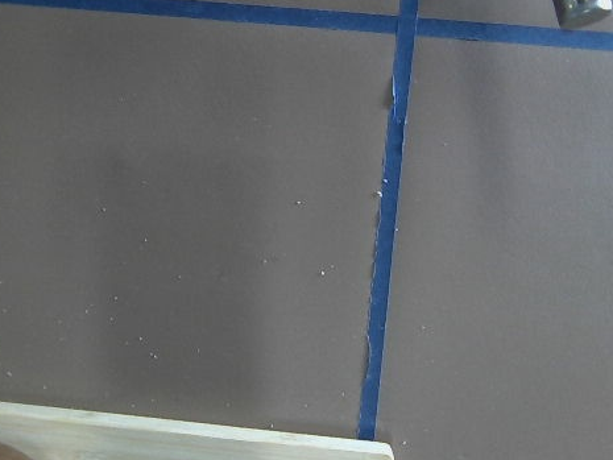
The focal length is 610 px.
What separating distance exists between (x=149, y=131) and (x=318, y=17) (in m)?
0.117

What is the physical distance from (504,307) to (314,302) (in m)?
0.109

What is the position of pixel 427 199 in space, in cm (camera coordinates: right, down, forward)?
(6.9, -1.7, 35.0)

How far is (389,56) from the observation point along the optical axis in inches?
13.47

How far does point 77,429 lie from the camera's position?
0.354 meters

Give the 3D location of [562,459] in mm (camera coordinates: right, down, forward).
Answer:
(149, 133, 361)

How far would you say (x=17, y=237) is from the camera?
359mm

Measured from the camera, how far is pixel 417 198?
1.147 feet

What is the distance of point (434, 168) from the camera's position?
1.141ft

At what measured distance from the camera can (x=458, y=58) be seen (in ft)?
1.121

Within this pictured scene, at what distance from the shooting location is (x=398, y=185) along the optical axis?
349 millimetres

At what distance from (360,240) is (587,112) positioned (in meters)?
0.146

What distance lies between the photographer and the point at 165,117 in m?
0.349

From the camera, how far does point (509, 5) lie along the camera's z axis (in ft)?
1.109

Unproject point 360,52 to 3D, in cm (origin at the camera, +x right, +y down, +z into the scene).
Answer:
(3.1, -10.1, 34.2)

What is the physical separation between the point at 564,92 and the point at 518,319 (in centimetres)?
13.1

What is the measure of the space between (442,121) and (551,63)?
0.225ft

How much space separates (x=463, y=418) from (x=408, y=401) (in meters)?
0.034
